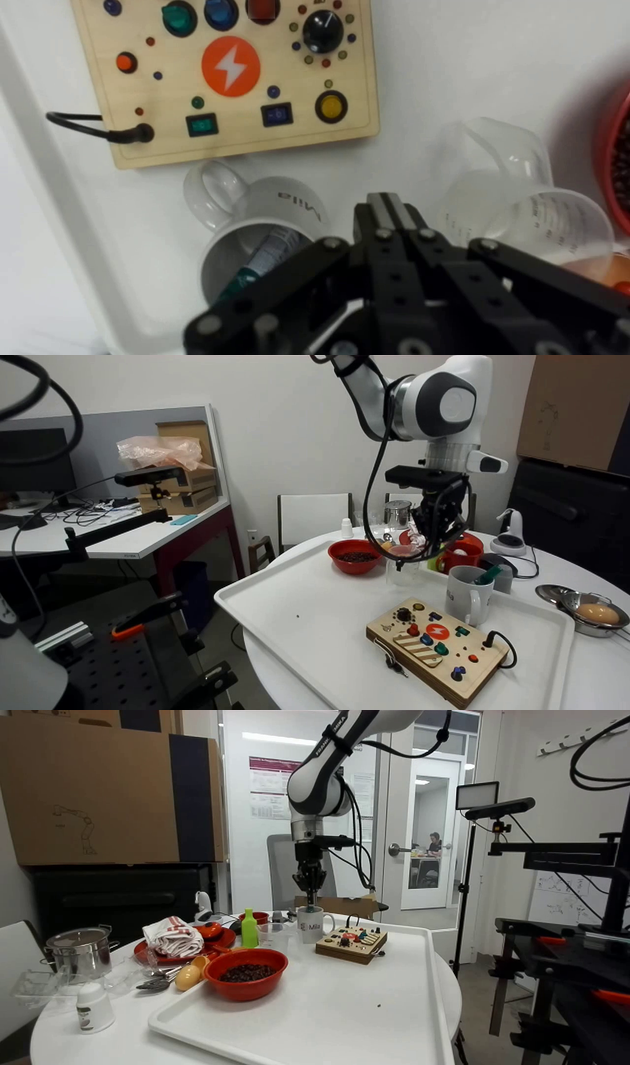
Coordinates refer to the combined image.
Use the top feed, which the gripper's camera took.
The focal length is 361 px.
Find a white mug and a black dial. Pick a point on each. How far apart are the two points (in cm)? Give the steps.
White mug: pixel (290, 197), depth ≈ 25.0 cm
Black dial: pixel (322, 31), depth ≈ 23.2 cm
Gap in the image plane ≈ 11.0 cm
Depth gap = 25.0 - 23.2 = 1.8 cm
Total distance = sqrt(gap in the image plane^2 + depth gap^2) = sqrt(11.0^2 + 1.8^2) = 11.1 cm
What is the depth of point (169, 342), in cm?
33.6
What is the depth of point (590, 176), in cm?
29.2
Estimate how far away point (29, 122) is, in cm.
27.7
